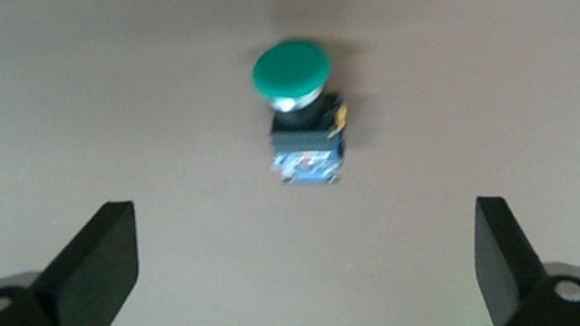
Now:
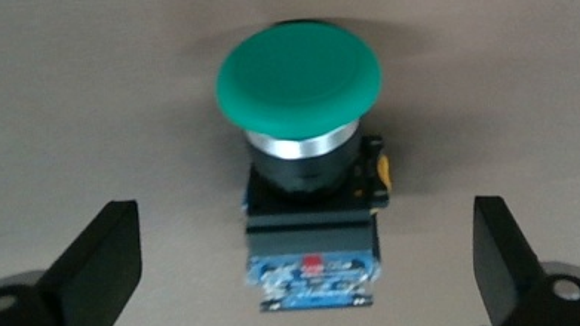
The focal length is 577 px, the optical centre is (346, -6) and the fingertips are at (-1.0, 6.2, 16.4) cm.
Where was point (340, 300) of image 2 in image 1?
[322, 179]
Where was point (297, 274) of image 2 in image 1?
[298, 165]
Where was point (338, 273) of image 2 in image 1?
[320, 164]
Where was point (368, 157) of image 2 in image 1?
[332, 107]
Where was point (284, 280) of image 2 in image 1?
[292, 168]
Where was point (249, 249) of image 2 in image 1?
[273, 152]
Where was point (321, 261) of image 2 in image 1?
[310, 158]
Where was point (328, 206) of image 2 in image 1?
[312, 130]
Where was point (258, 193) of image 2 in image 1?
[277, 125]
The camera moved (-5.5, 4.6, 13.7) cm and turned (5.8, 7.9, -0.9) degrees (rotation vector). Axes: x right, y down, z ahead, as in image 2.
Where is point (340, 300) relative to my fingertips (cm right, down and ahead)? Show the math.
In image 1: (322, 179)
Lens distortion: small
Without the rotation = (322, 179) rotated by (-5.8, -7.9, 0.9) degrees = (235, 248)
Parallax in x = 235 - 340 = -105 px
Pixels from centre = 235 - 346 = -111 px
Depth = (focal length * move right - pixels from centre * move ahead) / parallax = (577 * (-5.5) - (-111) * 13.7) / (-105) = (-3173.5 - (-1520.7)) / (-105) = -1652.8 / (-105) = 15.7 cm
Right of the camera = (x - centre x) * depth / focal length = (340 - 346) * 15.7 / 577 = -0.2 cm
Down from the camera = (y - centre y) * depth / focal length = (300 - (-6)) * 15.7 / 577 = 8.3 cm
From the fingertips = (right, down, depth) - fingertips = (-0.2, 8.3, 15.7) - (-1.0, 6.2, 16.4) = (0.8, 2.1, -0.7) cm
Between the fingers? no
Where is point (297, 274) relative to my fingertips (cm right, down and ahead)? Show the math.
In image 1: (298, 165)
Lens distortion: small
Without the rotation = (298, 165) rotated by (-5.8, -7.9, 0.9) degrees = (210, 234)
Parallax in x = 210 - 297 = -87 px
Pixels from centre = 210 - 346 = -136 px
Depth = (focal length * move right - pixels from centre * move ahead) / parallax = (577 * (-5.5) - (-136) * 13.7) / (-87) = (-3173.5 - (-1863.2)) / (-87) = -1310.3 / (-87) = 15.1 cm
Right of the camera = (x - centre x) * depth / focal length = (297 - 346) * 15.1 / 577 = -1.3 cm
Down from the camera = (y - centre y) * depth / focal length = (274 - (-6)) * 15.1 / 577 = 7.3 cm
From the fingertips = (right, down, depth) - fingertips = (-1.3, 7.3, 15.1) - (-1.0, 6.2, 16.4) = (-0.3, 1.1, -1.3) cm
Between the fingers? maybe
